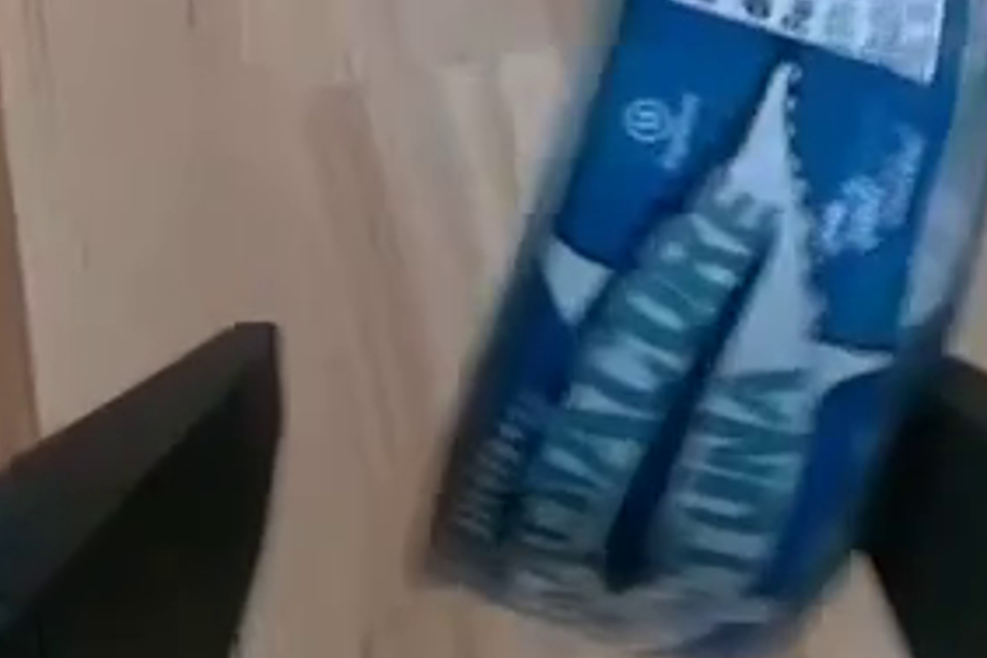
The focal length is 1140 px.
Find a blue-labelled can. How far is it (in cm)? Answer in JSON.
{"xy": [750, 243], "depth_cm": 7.9}
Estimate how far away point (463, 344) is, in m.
0.168
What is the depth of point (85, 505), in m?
0.068
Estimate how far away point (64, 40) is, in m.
0.182
